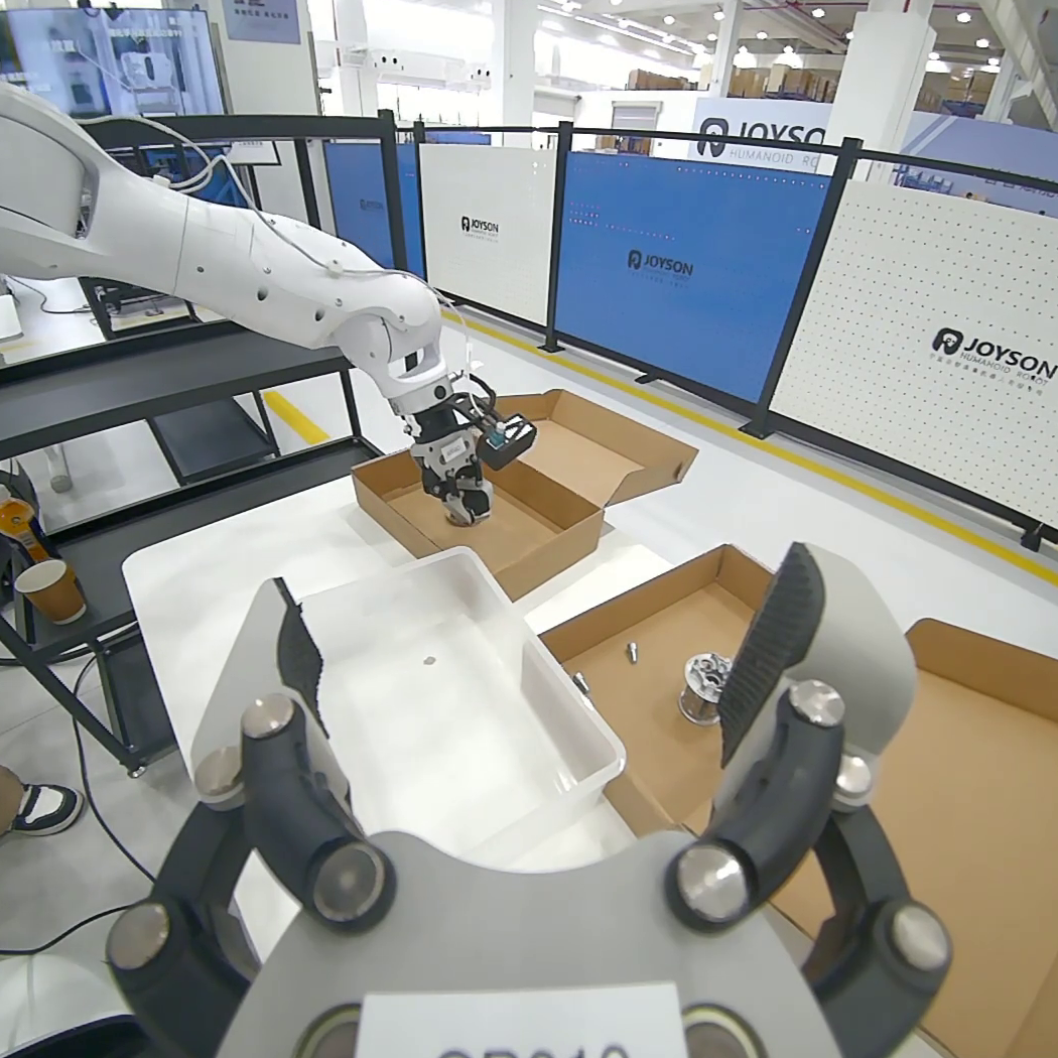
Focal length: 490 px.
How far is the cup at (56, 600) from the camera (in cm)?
77.4
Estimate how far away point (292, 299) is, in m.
0.418
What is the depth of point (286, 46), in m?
2.410
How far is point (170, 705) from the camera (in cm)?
46.1
